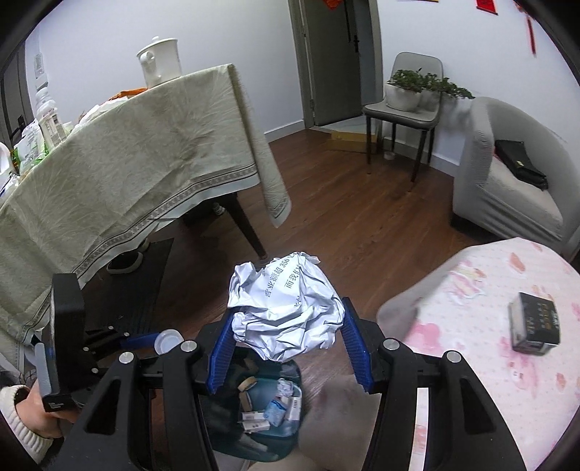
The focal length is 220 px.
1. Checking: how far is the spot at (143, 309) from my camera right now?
79.1 cm
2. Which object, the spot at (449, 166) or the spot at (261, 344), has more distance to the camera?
The spot at (449, 166)
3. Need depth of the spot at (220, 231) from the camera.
107.8 cm
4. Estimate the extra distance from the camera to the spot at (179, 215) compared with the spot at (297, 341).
35.1 cm
